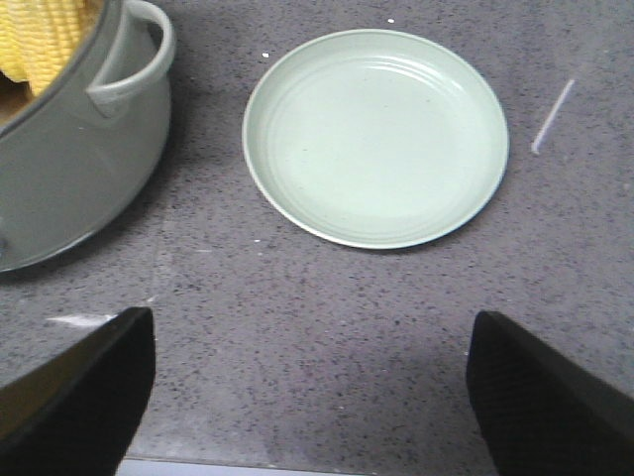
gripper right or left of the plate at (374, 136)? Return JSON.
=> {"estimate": "left"}
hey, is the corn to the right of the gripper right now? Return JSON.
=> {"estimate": false}
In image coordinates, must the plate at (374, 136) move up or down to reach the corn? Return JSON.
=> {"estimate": "up"}
